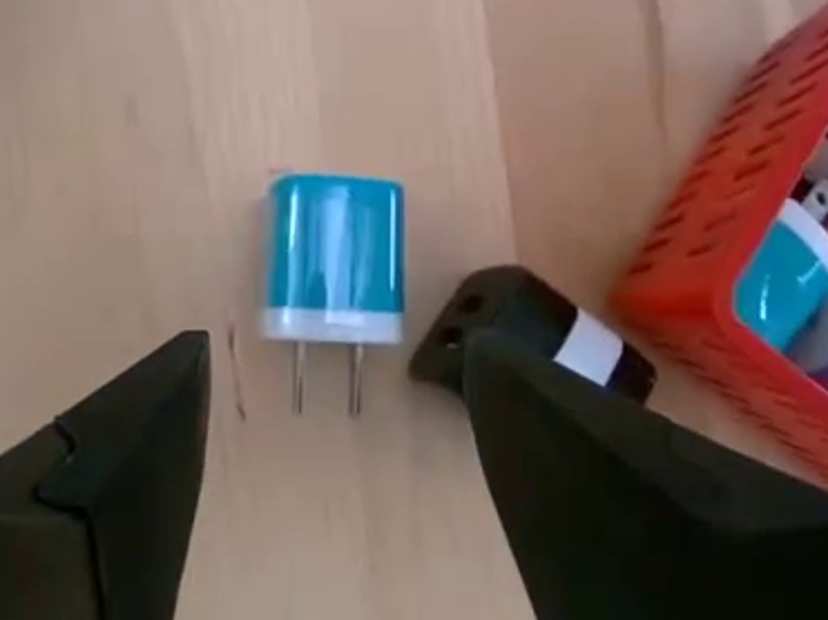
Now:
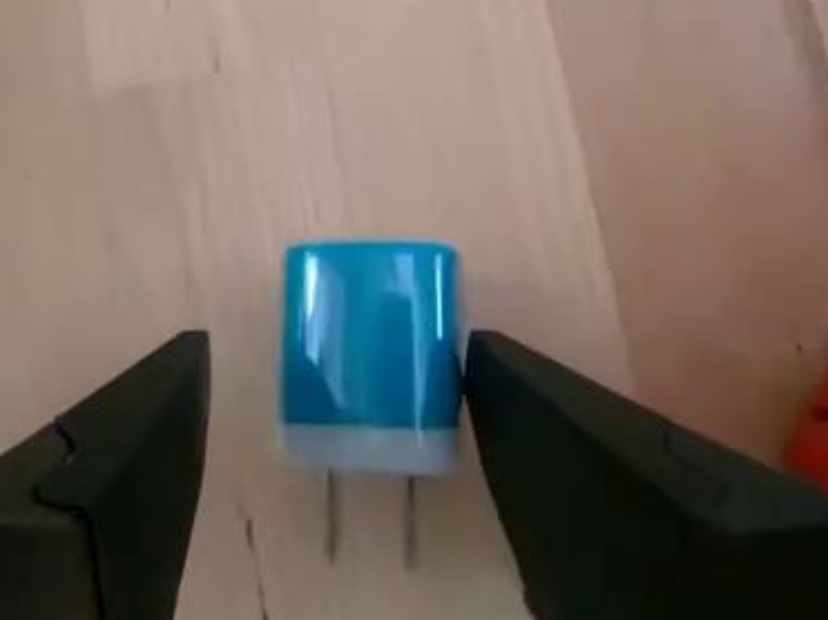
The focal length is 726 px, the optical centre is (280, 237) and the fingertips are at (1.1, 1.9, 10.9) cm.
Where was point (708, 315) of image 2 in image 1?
[569, 204]
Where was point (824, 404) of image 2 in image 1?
[637, 263]
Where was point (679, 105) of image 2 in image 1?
[562, 50]
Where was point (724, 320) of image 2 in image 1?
[579, 208]
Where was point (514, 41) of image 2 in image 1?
out of view
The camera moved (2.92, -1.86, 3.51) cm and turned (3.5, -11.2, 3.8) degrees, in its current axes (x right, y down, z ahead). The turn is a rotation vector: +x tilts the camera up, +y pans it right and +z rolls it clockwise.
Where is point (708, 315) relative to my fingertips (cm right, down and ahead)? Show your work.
Same point in image 1: (569, 204)
Lens distortion: small
With the camera's turn undone = (569, 204) rotated by (-3.5, 11.2, -3.8) degrees = (747, 221)
Parallax in y = 221 − 315 = -94 px
Pixels from centre = 221 − 237 = -16 px
Depth = (focal length × move down − pixels from centre × move ahead) / parallax = (726 × (-1.86) − (-16) × 3.51) / (-94) = (-1350.36 − (-56.16)) / (-94) = -1294.2 / (-94) = 13.8 cm
Right of the camera = (x − centre x) × depth / focal length = (708 − 280) × 13.8 / 726 = 8.1 cm
Down from the camera = (y − centre y) × depth / focal length = (315 − 237) × 13.8 / 726 = 1.5 cm
From the fingertips = (right, down, depth) − fingertips = (8.1, 1.5, 13.8) − (1.1, 1.9, 10.9) = (7.0, -0.4, 2.9) cm
Between the fingers? no
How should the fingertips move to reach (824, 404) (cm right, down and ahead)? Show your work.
Same point in image 1: (637, 263)
Lens distortion: small
With the camera's turn undone = (637, 263) rotated by (-3.5, 11.2, -3.8) degrees = (839, 282)
Parallax in y = 282 − 404 = -122 px
Pixels from centre = 282 − 237 = 45 px
Depth = (focal length × move down − pixels from centre × move ahead) / parallax = (726 × (-1.86) − 45 × 3.51) / (-122) = (-1350.36 − 157.95) / (-122) = -1508.31 / (-122) = 12.4 cm
Right of the camera = (x − centre x) × depth / focal length = (824 − 280) × 12.4 / 726 = 9.3 cm
Down from the camera = (y − centre y) × depth / focal length = (404 − 237) × 12.4 / 726 = 2.9 cm
From the fingertips = (right, down, depth) − fingertips = (9.3, 2.9, 12.4) − (1.1, 1.9, 10.9) = (8.2, 1.0, 1.5) cm
Between the fingers? no
